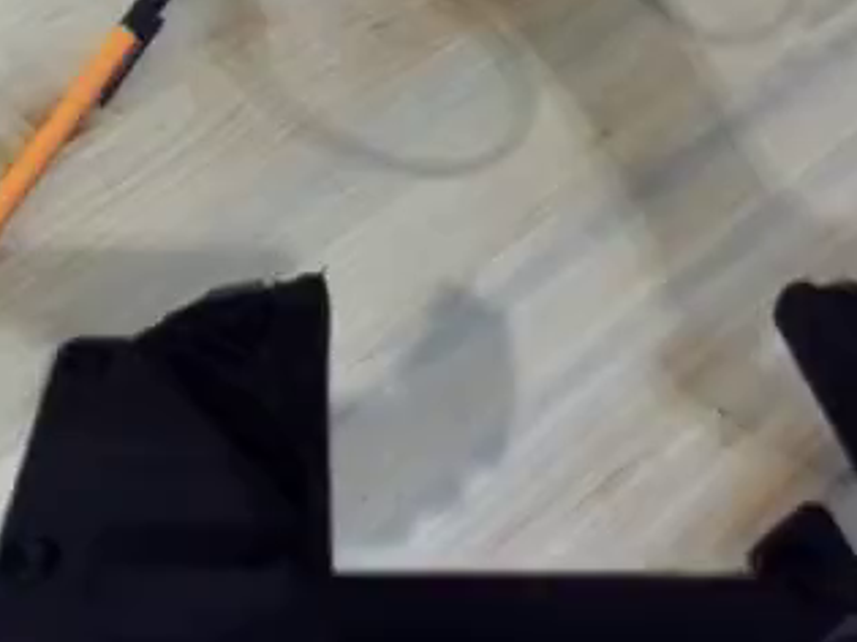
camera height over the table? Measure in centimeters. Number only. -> 40.4
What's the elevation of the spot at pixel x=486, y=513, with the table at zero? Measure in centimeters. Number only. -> 0.0
